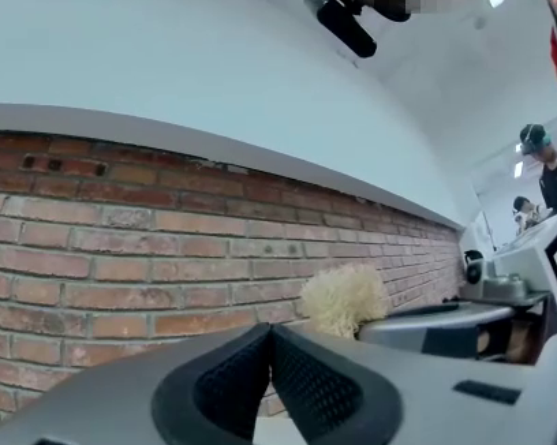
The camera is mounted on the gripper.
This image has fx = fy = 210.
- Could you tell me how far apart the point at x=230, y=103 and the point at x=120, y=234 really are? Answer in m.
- 0.434 metres.
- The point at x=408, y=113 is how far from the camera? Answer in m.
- 2.172 metres.
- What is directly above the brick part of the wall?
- A plain, pale, smooth section of wall is directly above the bricks.
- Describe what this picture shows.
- A tilted wide-angle view shows a black two-fingered gripper in front of a brick wall, with a fluffy cream-coloured object near it and people in caps off to the right.
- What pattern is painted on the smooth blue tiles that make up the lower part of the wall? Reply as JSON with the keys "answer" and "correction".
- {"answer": null, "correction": "The lower part of the wall is made of reddish-brown bricks, not smooth blue tiles."}
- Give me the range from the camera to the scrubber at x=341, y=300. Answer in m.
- 0.121 metres.
